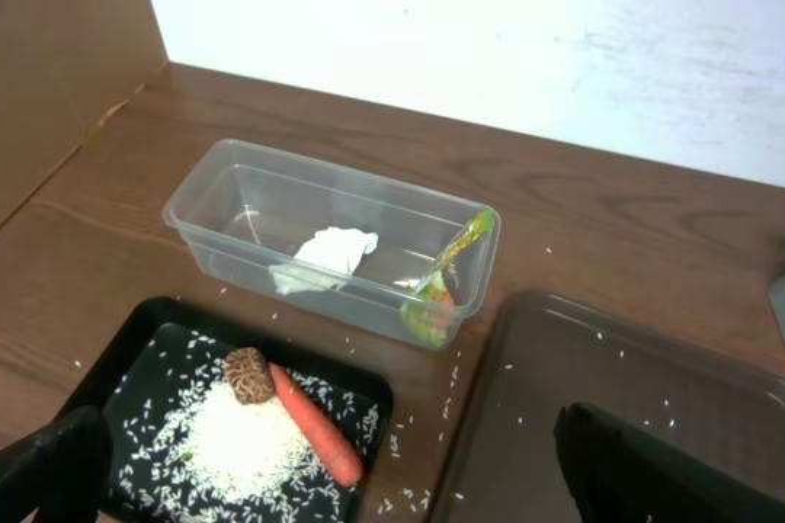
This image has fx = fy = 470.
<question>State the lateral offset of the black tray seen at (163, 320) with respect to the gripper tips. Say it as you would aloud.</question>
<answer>eighteen centimetres to the left</answer>
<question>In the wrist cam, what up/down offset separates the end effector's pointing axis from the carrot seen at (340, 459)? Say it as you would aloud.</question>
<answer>twenty-five centimetres down</answer>
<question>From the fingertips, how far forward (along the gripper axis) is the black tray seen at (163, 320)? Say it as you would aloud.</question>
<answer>thirty-four centimetres</answer>
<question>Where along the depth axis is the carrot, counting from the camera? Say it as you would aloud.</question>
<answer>thirty-nine centimetres</answer>
